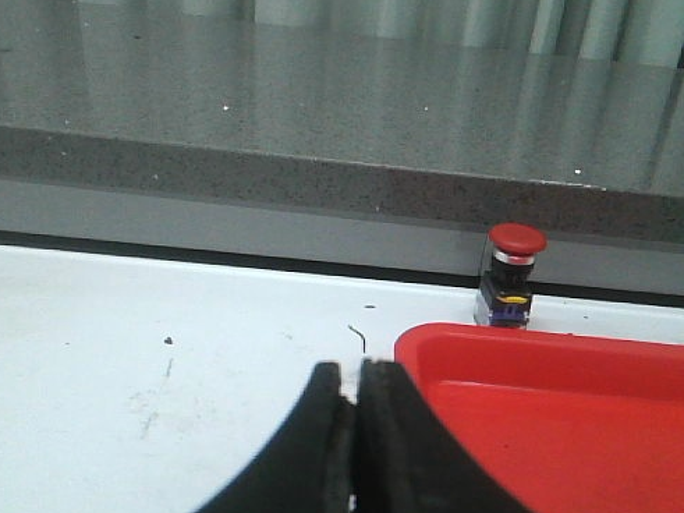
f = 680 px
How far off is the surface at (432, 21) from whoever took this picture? Looks like 113.0cm.
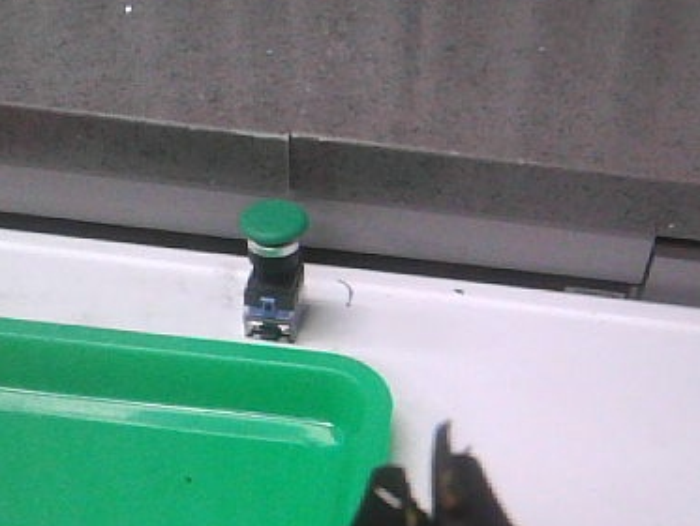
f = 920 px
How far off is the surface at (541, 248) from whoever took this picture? Looks like 57.7cm.
